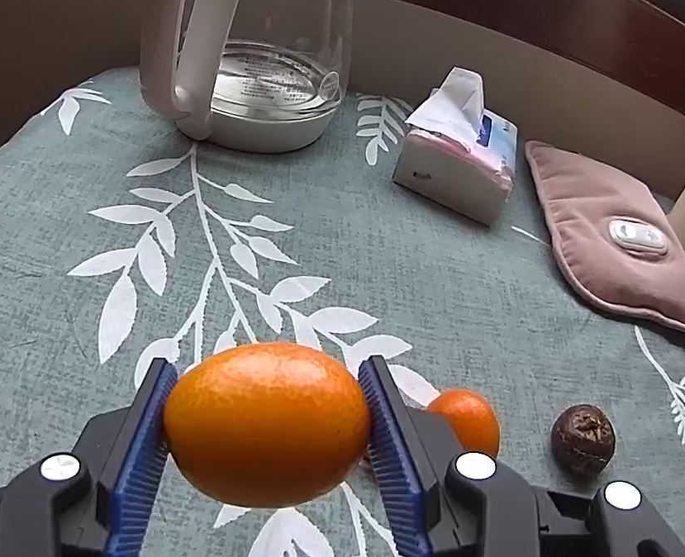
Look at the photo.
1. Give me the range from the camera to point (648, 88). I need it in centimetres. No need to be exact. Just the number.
55
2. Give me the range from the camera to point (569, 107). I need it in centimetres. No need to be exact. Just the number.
57
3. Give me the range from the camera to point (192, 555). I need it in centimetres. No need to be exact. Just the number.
16
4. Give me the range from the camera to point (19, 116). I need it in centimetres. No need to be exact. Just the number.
56
